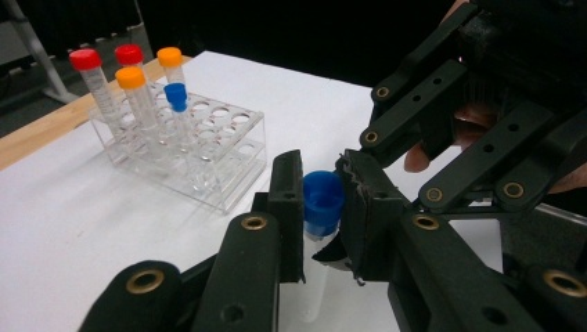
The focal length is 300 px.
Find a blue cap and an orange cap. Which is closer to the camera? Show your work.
Blue cap: pixel (323, 183), depth ≈ 9.6 cm
Orange cap: pixel (129, 75), depth ≈ 24.4 cm
Comparison: 9.6 < 24.4
Closer to the camera: blue cap
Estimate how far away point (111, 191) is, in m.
0.311
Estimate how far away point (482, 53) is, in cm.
11.4
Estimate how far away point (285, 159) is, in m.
0.098
